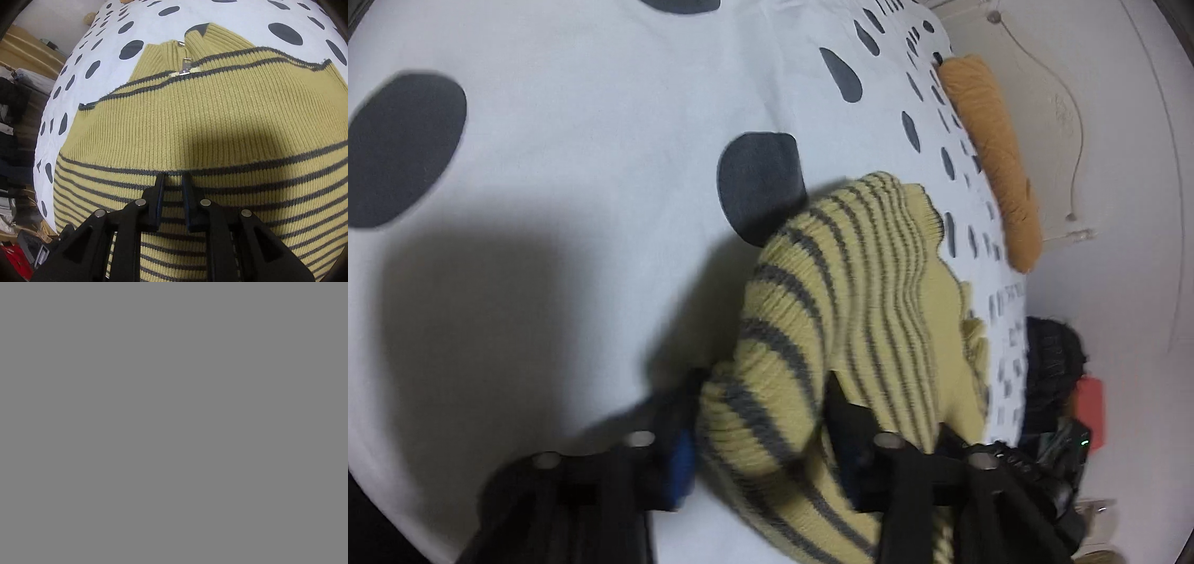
The scene depth at the zip collar at pixel 185,63 is 0.141 metres.
For point 85,54 versus the yellow ribbed sweater at pixel 196,113, closer to the camera is the yellow ribbed sweater at pixel 196,113.
Between point 149,60 and point 235,116, the more distant from the lens is point 149,60.
From where the picture was taken, point 259,92 is about 0.100 metres away.
The estimated depth of point 243,69 from the camera is 0.108 metres.
Looking at point 65,163 and point 287,123, the one further back is point 65,163.
The yellow ribbed sweater at pixel 196,113 and the zip collar at pixel 185,63 sit about 0.072 metres from each other.
distance from point 243,69 to point 287,123 is roughly 0.069 metres
